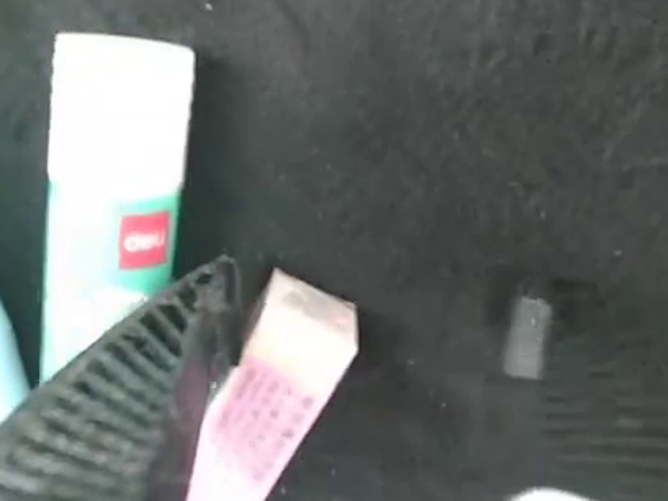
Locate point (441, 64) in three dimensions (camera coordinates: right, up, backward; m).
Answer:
(0.017, 0.029, -0.116)

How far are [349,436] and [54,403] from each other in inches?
2.43

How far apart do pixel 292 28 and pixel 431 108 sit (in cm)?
2.6

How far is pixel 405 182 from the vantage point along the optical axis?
0.123m

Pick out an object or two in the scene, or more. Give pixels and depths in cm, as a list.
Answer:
- pink eraser-like strip (269, 405): 12.2 cm

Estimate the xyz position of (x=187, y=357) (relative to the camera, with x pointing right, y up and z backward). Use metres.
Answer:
(-0.021, -0.015, -0.106)

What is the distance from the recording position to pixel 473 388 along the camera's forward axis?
0.134 meters

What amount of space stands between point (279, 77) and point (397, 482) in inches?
3.05

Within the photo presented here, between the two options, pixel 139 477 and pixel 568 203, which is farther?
pixel 568 203

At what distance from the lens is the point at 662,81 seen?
11.3 cm

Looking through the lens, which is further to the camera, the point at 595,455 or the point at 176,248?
the point at 176,248

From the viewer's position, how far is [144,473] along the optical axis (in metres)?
0.088

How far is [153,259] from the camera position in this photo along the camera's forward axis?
11.8 centimetres

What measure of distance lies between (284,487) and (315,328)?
0.147 feet

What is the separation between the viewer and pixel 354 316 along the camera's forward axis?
0.417 ft

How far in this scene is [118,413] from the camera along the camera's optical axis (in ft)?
0.311

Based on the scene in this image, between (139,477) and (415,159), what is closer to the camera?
(139,477)

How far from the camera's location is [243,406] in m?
0.122
